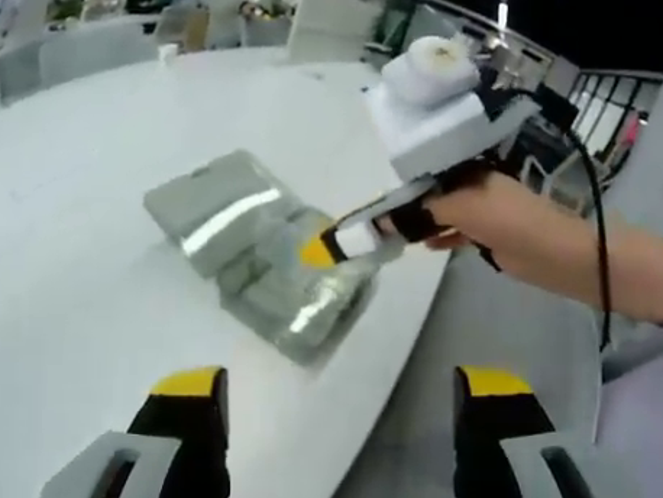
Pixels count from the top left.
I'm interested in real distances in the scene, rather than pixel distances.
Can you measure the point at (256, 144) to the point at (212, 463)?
around 57.3 centimetres
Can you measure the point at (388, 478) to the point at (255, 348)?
around 17.8 centimetres
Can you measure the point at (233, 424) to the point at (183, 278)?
around 16.7 centimetres
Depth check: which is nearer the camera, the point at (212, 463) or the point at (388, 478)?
the point at (212, 463)
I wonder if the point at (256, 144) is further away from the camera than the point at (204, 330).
yes
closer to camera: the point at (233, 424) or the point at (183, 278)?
the point at (233, 424)
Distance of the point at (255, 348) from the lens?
around 28.4 centimetres
